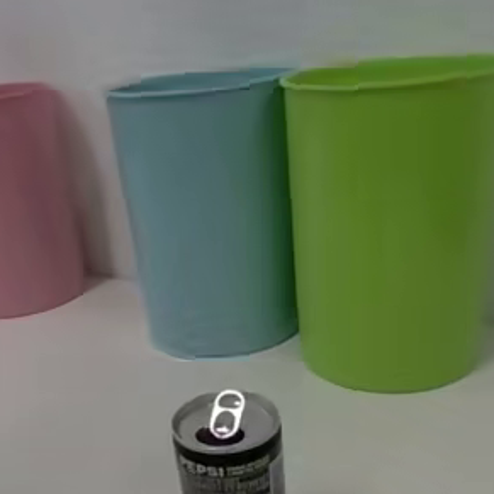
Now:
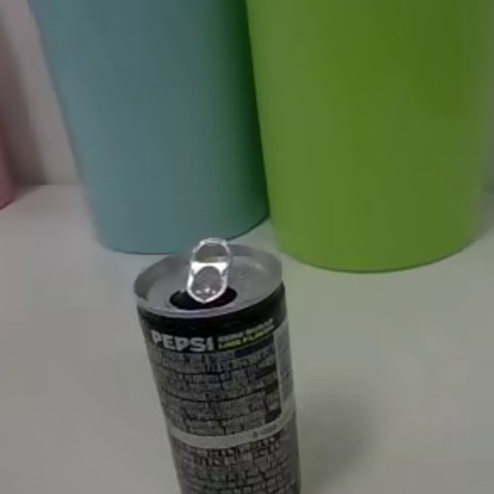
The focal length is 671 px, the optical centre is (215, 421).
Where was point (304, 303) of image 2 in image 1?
[317, 416]
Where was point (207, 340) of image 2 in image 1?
[219, 469]
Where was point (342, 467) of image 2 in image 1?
out of view
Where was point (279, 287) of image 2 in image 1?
[277, 431]
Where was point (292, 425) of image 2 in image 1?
out of view
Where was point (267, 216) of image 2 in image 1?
[297, 332]
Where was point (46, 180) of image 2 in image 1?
[114, 274]
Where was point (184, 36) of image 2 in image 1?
[236, 191]
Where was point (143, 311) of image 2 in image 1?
[175, 440]
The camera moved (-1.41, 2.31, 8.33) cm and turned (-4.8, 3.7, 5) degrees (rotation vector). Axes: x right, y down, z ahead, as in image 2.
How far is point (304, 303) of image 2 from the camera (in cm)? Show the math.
In image 1: (317, 416)
Lens distortion: small
Without the rotation = (317, 416) rotated by (4.8, -3.7, -5) degrees = (270, 353)
Shift in y = 353 - 303 = 50 px
Pixels from centre = 353 - 421 = -68 px
Depth = (focal length * move down - pixels from centre * move ahead) / shift = (671 * 2.31 - (-68) * 8.33) / 50 = (1550.01 - (-566.44)) / 50 = 2116.45 / 50 = 42.3 cm
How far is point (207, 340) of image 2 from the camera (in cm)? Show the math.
In image 1: (219, 469)
Lens distortion: small
Without the rotation = (219, 469) rotated by (4.8, -3.7, -5) degrees = (177, 414)
Shift in y = 414 - 340 = 74 px
Pixels from centre = 414 - 421 = -7 px
Depth = (focal length * move down - pixels from centre * move ahead) / shift = (671 * 2.31 - (-7) * 8.33) / 74 = (1550.01 - (-58.31)) / 74 = 1608.32 / 74 = 21.7 cm
